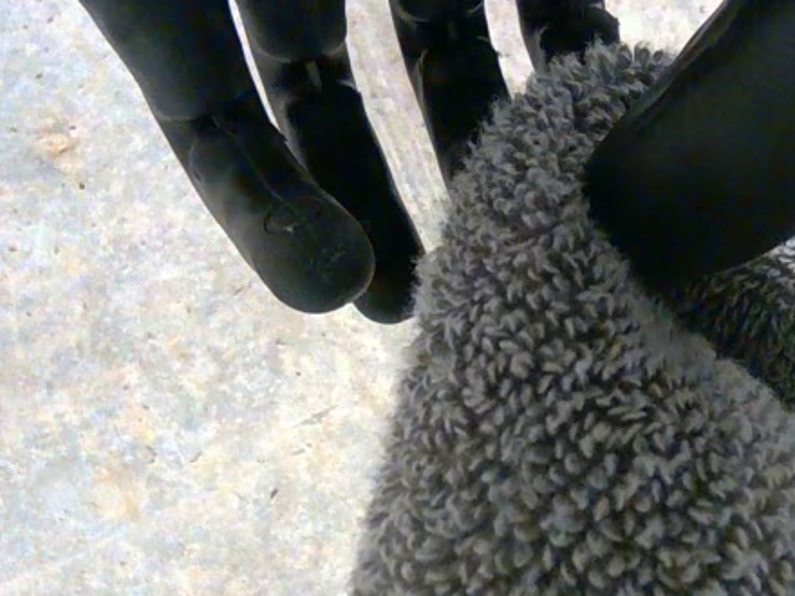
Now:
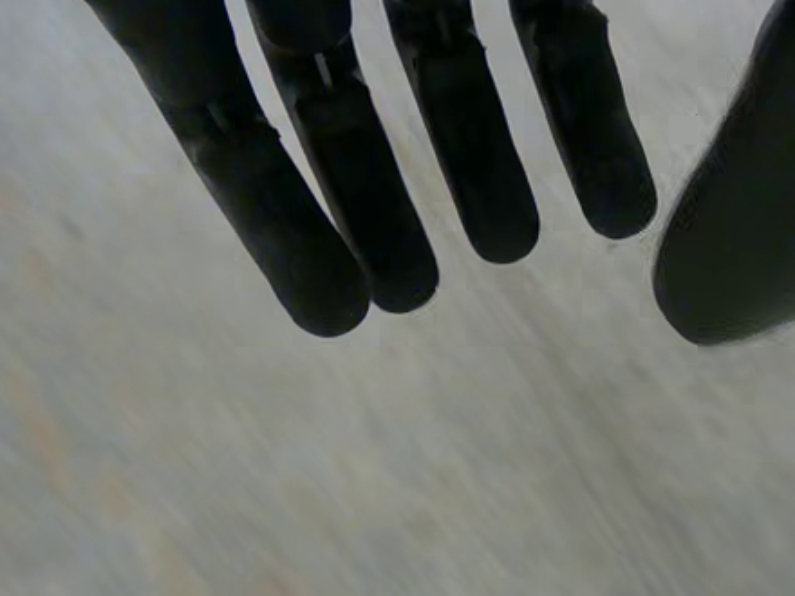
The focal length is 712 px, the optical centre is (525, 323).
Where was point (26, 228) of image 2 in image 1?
out of view
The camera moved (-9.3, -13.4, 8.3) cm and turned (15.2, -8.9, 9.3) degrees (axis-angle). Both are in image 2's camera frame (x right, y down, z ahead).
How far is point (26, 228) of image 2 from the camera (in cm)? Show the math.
In image 1: out of view, so can't triangulate
Depth ≈ 56.0 cm
